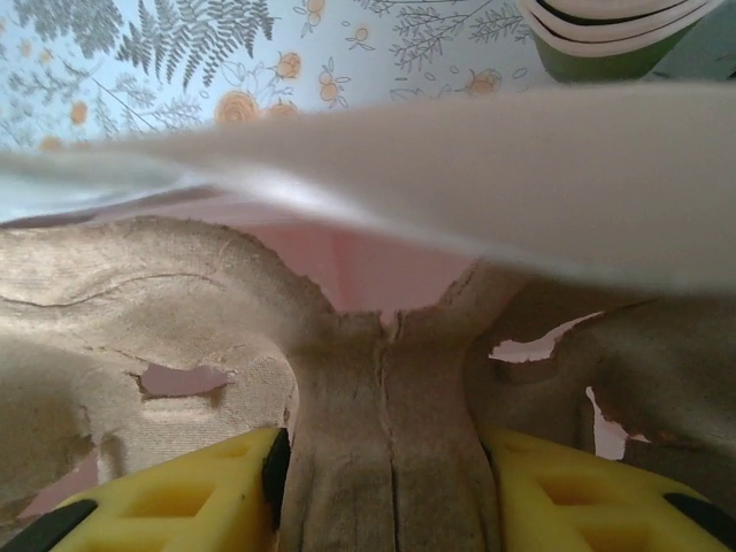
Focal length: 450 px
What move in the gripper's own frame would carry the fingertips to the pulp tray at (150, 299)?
You'd move 4.8 centimetres to the left, 2.7 centimetres up and 1.5 centimetres forward.

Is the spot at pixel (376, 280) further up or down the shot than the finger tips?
In the shot, the spot at pixel (376, 280) appears further up.

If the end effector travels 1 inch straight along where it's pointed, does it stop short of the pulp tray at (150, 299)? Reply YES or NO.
NO

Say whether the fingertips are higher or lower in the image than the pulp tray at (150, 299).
In the image, the fingertips appear lower than the pulp tray at (150, 299).

